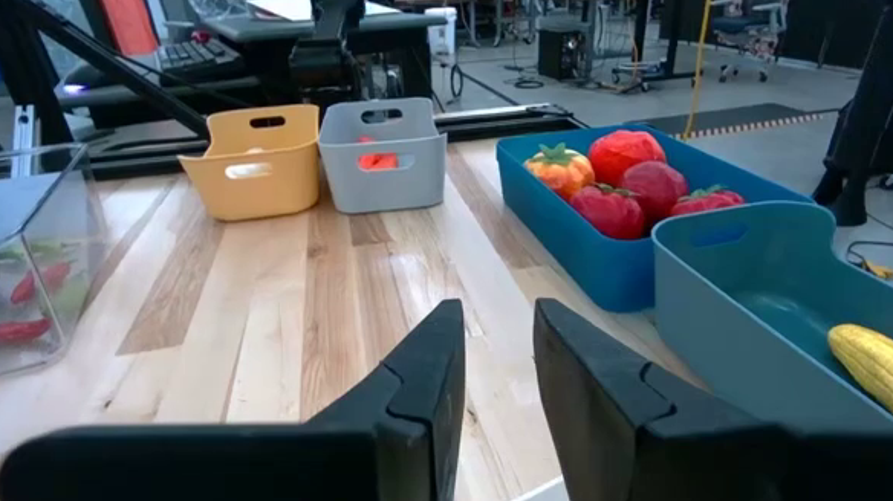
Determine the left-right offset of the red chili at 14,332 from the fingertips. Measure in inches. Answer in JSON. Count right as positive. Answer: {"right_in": -12.3}
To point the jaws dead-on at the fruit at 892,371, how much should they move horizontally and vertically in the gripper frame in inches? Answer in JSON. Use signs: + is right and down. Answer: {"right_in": 9.1, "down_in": 4.2}
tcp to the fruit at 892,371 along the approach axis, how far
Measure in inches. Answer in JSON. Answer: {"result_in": 5.2}
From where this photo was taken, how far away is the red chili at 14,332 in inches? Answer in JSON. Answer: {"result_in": 13.3}
